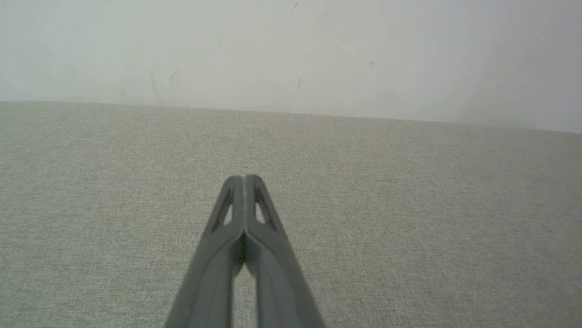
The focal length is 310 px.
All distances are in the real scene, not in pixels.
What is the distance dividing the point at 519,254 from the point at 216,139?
277 millimetres

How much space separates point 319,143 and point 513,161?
224mm

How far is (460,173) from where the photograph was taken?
33.3 centimetres

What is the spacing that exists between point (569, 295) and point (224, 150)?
288 mm

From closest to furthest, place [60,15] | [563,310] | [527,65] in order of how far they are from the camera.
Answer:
[563,310] < [60,15] < [527,65]

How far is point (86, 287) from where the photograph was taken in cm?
17.4

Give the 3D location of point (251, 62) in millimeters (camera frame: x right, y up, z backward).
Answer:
(-69, 178, -523)

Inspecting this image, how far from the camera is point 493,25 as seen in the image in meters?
0.55

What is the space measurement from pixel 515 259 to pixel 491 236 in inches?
0.88

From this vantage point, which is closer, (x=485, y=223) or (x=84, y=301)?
(x=84, y=301)

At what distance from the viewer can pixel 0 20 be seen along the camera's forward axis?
1.362ft

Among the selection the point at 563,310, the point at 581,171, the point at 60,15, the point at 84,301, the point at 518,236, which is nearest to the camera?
the point at 84,301

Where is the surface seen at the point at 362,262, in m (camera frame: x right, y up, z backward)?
(0.048, -0.066, -0.219)

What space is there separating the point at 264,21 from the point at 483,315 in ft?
1.50

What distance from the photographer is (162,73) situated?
1.682 ft

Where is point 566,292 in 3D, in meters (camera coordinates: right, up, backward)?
(0.187, -0.087, -0.228)

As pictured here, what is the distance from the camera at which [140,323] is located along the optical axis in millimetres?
166

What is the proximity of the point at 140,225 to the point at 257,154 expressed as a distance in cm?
13.2

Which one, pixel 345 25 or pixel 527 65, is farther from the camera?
pixel 527 65

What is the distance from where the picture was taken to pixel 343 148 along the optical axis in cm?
34.5

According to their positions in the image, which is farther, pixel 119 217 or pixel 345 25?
pixel 345 25

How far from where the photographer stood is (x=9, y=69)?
46.4cm

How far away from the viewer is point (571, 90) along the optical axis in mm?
659
